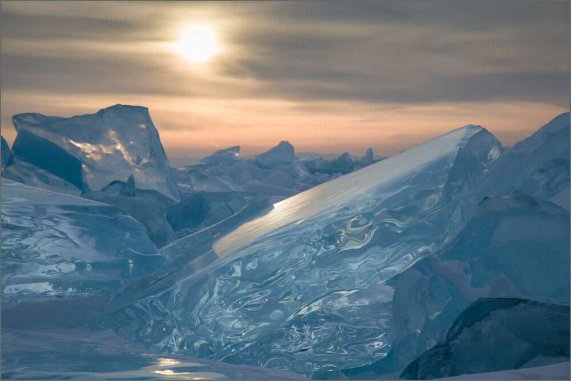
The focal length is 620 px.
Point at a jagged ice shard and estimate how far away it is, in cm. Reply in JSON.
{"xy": [307, 251], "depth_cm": 199.2}
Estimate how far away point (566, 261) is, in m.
1.99
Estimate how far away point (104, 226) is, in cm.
244.5
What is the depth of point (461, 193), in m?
1.97
